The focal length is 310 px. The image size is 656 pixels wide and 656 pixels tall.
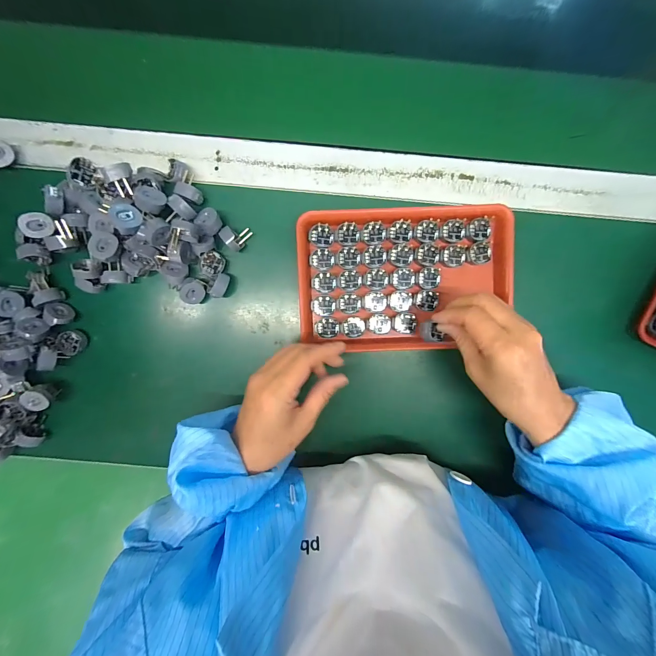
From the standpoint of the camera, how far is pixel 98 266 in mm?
334

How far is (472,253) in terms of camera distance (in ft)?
1.146

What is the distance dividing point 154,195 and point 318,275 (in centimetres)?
19.0

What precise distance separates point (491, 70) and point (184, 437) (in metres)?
0.662

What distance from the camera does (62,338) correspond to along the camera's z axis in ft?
1.153

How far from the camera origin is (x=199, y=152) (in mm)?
349

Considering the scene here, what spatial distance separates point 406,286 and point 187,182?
26.7 centimetres

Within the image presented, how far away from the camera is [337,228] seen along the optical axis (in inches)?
13.58

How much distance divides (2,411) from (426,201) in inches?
20.89

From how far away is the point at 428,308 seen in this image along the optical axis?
356 millimetres

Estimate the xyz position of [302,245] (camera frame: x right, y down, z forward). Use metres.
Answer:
(-0.028, -0.091, 0.341)

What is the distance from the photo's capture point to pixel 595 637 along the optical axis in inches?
7.11

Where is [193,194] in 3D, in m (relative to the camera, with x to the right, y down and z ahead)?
(-0.147, -0.146, 0.335)

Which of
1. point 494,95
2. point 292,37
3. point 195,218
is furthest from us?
point 292,37

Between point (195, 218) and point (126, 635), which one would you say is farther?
point (195, 218)

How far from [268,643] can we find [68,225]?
1.368 ft

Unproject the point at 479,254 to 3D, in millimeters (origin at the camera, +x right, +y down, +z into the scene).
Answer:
(173, -84, 350)

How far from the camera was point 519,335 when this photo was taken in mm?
250

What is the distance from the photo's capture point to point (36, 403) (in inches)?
13.17

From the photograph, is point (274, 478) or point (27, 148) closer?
point (274, 478)

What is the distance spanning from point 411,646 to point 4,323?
481 mm

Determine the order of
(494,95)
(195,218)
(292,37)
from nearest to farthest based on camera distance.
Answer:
(195,218), (494,95), (292,37)
